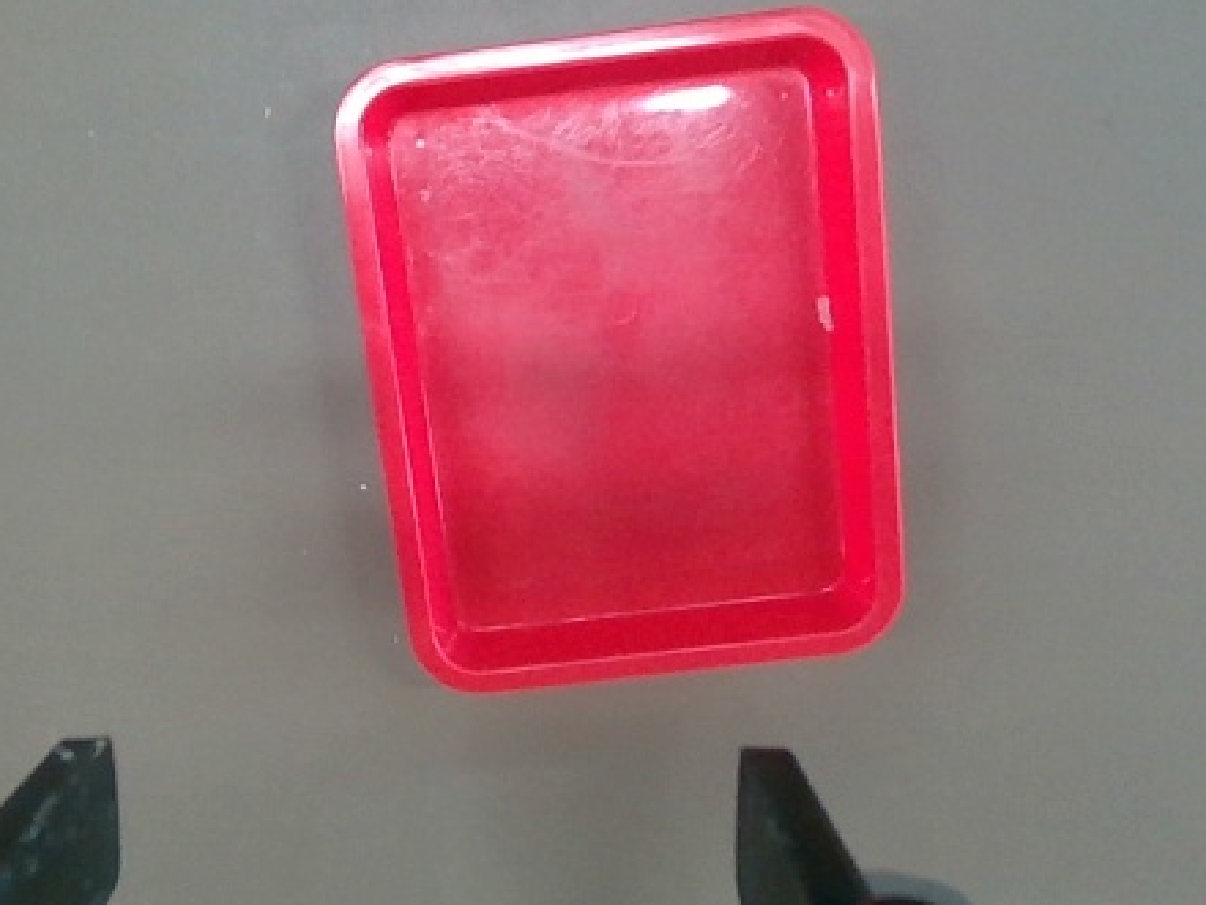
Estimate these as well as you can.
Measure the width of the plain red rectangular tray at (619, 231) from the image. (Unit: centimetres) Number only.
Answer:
26
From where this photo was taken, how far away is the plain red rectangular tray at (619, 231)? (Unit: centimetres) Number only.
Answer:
55
